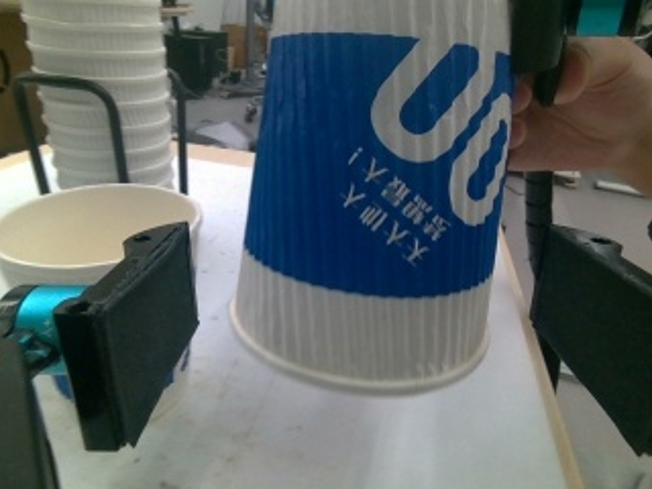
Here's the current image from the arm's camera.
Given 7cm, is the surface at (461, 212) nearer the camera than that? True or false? false
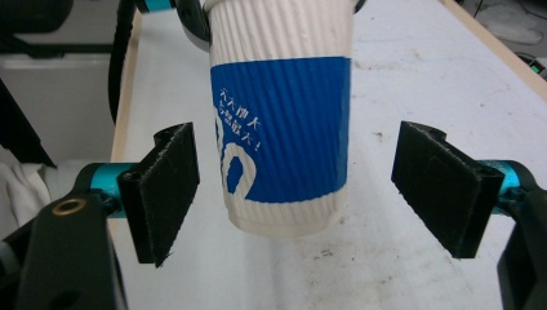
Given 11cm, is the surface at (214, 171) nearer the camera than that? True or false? false
